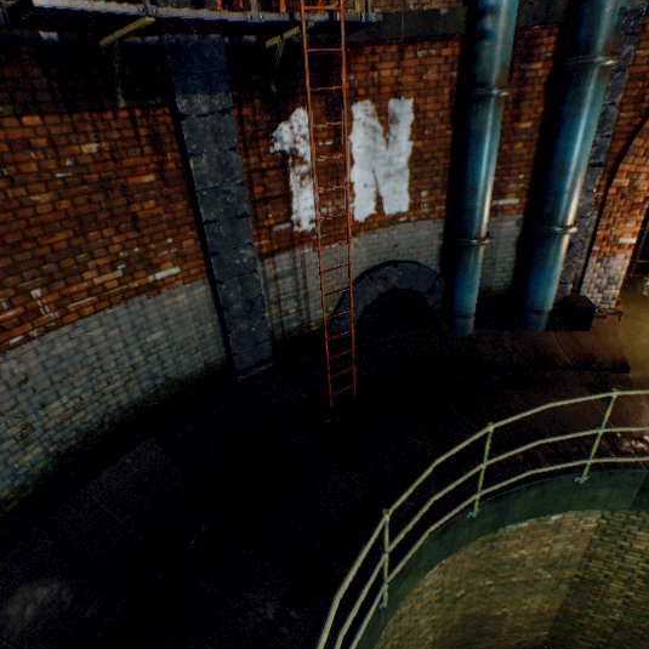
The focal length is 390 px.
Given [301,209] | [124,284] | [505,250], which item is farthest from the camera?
[505,250]

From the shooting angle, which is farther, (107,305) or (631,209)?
(631,209)

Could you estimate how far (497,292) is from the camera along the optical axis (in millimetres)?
7400

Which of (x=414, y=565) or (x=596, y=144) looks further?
(x=596, y=144)

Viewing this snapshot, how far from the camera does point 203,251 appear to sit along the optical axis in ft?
16.5

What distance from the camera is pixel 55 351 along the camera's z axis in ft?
12.9

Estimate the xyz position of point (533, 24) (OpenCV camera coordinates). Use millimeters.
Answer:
(2740, -3964, 5459)

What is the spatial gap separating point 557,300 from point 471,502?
4.47m

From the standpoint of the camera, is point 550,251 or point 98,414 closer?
point 98,414

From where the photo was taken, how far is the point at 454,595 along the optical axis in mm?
5921

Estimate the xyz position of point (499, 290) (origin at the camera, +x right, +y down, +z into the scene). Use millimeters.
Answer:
(3180, -614, 7378)

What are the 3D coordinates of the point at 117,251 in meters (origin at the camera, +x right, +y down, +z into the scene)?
(-2.35, -0.82, 4.26)

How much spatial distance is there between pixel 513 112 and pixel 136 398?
673cm

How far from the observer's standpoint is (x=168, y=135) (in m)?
4.33

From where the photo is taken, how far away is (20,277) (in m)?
3.53

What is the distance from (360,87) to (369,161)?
95 cm

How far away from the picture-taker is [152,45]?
389 cm

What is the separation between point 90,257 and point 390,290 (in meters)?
4.59

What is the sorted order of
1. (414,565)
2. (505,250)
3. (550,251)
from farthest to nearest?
(505,250) → (550,251) → (414,565)

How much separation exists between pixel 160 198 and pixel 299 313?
2752 millimetres

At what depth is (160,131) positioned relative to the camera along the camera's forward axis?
4271 millimetres

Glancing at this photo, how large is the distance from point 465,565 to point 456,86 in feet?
22.6

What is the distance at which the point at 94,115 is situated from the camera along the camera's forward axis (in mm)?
3769
